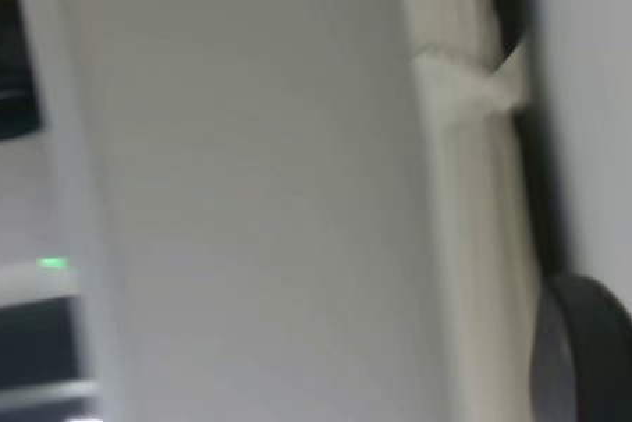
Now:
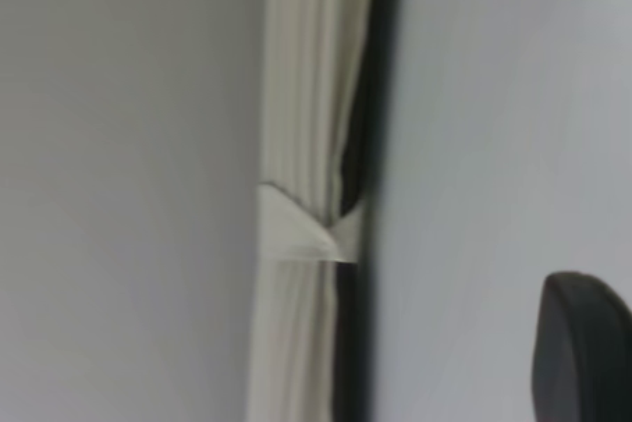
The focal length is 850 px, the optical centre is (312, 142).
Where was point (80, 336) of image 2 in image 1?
[282, 252]
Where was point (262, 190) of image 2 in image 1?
[416, 62]
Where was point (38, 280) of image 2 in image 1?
[232, 207]
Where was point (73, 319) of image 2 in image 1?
[272, 237]
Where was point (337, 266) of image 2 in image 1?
[512, 114]
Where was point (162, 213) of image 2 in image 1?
[330, 119]
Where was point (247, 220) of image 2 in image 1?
[413, 108]
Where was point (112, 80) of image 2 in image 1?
[254, 2]
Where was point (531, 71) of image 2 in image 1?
out of view
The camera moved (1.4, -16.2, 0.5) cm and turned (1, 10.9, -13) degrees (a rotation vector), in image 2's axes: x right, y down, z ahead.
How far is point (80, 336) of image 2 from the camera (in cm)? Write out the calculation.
Match in image 1: (282, 252)
Lens distortion: small
Without the rotation = (282, 252) rotated by (-1, -10.9, 13) degrees = (91, 242)
Disparity in y = 242 - 336 = -94 px
Pixels from centre = 242 - 142 = 100 px
Depth = (focal length * move down - pixels from centre * move ahead) / disparity = (850 * (-16.2) - 100 * 0.5) / (-94) = (-13770 - 50) / (-94) = -13820 / (-94) = 147.0 cm
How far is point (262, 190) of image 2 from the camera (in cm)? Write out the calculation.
Match in image 1: (416, 62)
Lens distortion: small
Without the rotation = (416, 62) rotated by (-1, -10.9, 13) degrees = (269, 84)
Disparity in y = 84 - 190 = -106 px
Pixels from centre = 84 - 142 = -58 px
Depth = (focal length * move down - pixels from centre * move ahead) / disparity = (850 * (-16.2) - (-58) * 0.5) / (-106) = (-13770 - (-29)) / (-106) = -13741 / (-106) = 129.6 cm
